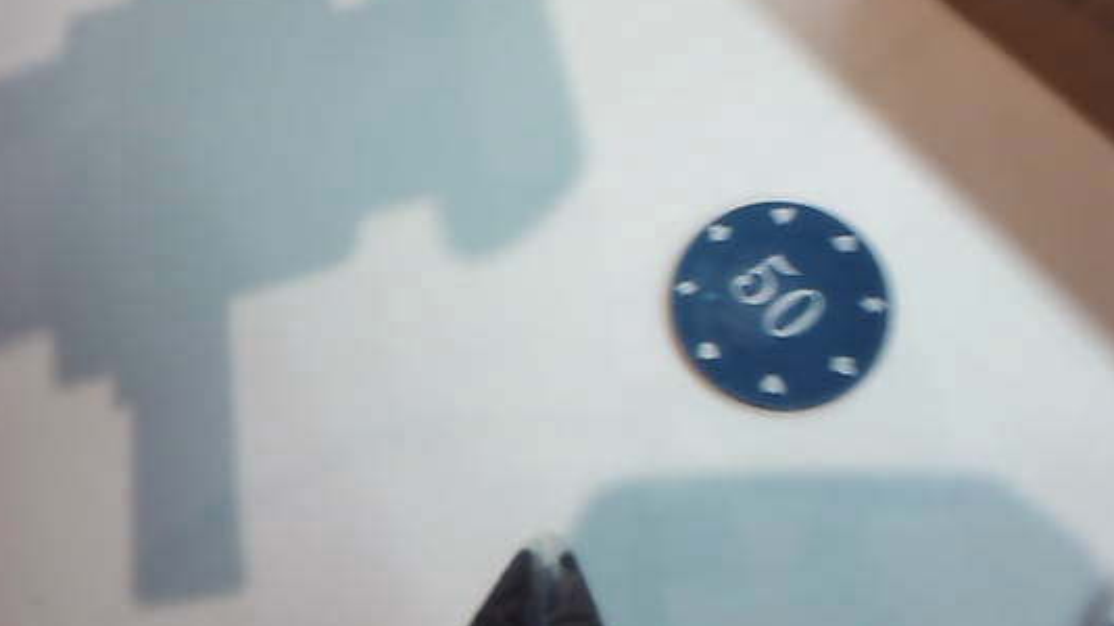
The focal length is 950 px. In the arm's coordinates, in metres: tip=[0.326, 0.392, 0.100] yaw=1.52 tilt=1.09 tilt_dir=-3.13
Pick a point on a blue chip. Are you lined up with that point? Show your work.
Blue chip: pixel (781, 301)
Going straight down, the gripper lands at: (622, 623)
Offset right in the picture ~ 0.027 m
Offset up in the picture ~ 0.051 m
Picture right, in the arm's axes = (cos(yaw), sin(yaw)) = (cos(1.52), sin(1.52)) = (0.051, 0.999)
Picture up, in the arm's axes = (-sin(yaw), cos(yaw)) = (-0.999, 0.051)
Move = offset right * picture right + offset up * picture up = 0.027 * (0.051, 0.999) + 0.051 * (-0.999, 0.051) = (-0.050, 0.030) m
New position = tip + move = (0.326, 0.392) + (-0.050, 0.030) = (0.276, 0.422) m
Distance to move = sqrt((-0.050)**2 + 0.030**2) = 0.058 m
Lined up (within 0.02 m)? 0.058 >= 0.02, so no
